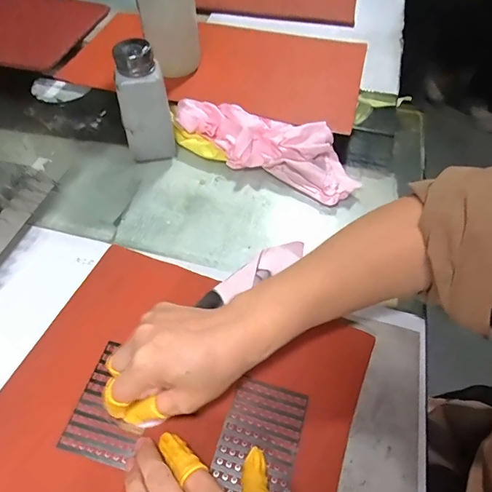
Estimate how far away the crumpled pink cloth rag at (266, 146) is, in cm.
48.6
